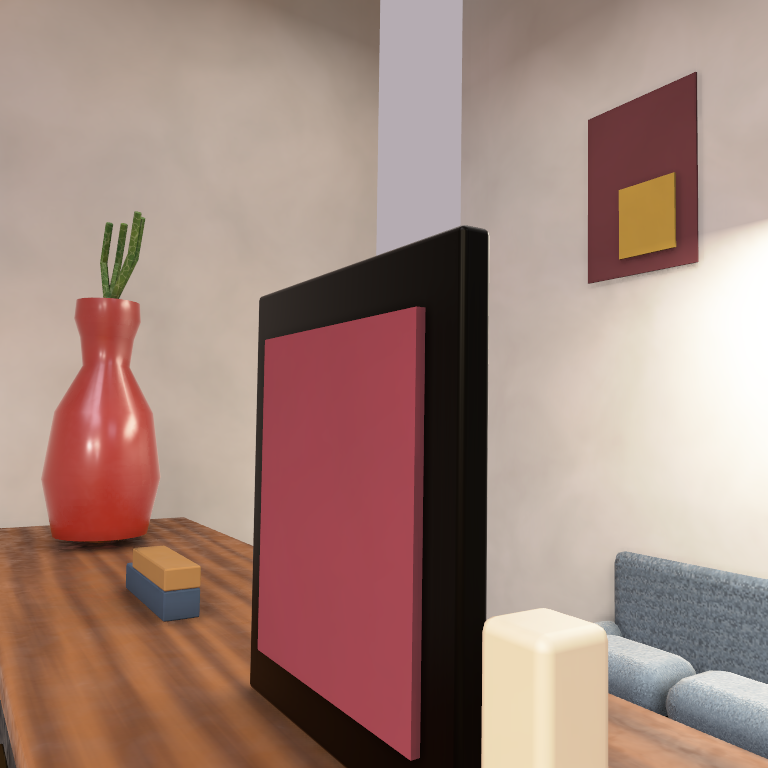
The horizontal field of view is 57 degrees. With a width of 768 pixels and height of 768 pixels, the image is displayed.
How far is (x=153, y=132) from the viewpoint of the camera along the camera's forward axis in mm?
2011

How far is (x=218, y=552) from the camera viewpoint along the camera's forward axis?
1436mm

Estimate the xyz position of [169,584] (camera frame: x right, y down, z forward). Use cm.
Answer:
(-28.6, 26.8, 94.7)

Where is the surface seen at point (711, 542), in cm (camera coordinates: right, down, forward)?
(81.3, 39.4, 176.0)

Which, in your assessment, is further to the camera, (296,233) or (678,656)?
(296,233)

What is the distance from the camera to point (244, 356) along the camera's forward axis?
213.3 centimetres

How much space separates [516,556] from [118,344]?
145.7 cm

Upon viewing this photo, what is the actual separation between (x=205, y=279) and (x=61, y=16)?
0.776m

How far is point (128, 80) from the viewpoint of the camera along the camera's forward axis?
1.979 metres

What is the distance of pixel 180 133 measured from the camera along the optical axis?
205.2 centimetres

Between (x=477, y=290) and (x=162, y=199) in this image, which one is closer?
(x=477, y=290)

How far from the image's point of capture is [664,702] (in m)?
1.598

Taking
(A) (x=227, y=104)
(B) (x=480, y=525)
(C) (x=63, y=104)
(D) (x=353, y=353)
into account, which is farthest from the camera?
(A) (x=227, y=104)

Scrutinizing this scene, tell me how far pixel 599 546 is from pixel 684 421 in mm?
458

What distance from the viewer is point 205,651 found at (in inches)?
32.58

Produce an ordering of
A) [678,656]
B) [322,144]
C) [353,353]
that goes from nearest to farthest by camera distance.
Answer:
[353,353] → [678,656] → [322,144]

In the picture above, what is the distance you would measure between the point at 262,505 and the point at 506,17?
235.0cm

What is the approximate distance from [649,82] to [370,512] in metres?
1.880

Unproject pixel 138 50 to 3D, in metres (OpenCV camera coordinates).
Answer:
(-0.691, -0.939, 1.996)

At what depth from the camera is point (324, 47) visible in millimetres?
2319

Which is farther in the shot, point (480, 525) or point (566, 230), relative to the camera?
point (566, 230)

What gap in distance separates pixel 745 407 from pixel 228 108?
166.0 centimetres

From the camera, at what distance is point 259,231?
85.57 inches
